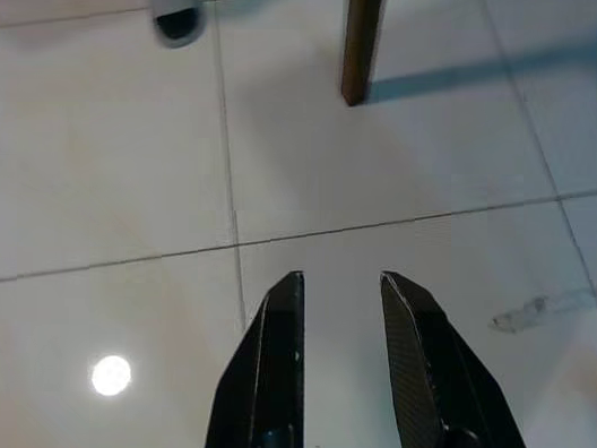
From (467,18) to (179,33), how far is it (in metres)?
0.618

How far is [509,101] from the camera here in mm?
912

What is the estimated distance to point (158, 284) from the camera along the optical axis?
800 mm

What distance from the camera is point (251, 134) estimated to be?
899mm

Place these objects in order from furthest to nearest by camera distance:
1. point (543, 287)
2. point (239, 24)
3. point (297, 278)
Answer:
point (239, 24) > point (543, 287) > point (297, 278)

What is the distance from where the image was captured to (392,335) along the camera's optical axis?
0.102 metres

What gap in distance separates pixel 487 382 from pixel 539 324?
0.783 meters

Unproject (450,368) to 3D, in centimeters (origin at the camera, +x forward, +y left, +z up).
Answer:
(7.7, -2.5, -2.4)

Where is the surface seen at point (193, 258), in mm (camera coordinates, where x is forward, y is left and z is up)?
(815, 185, -61)

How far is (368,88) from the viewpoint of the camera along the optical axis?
3.045ft

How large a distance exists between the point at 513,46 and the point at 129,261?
88.1 centimetres

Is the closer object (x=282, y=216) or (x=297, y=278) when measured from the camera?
(x=297, y=278)

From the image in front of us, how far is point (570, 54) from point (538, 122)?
0.188m

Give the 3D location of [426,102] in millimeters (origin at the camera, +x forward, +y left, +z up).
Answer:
(917, -257, 243)

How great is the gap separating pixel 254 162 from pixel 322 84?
220 millimetres

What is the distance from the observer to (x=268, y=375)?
0.075 meters

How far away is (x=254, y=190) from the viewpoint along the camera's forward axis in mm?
857

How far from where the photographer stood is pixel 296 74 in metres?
0.944

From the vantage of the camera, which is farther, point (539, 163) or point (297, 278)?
point (539, 163)

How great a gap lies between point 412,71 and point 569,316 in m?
0.547

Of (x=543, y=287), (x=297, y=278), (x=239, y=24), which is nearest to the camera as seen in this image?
(x=297, y=278)

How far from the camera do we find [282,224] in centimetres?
83.2
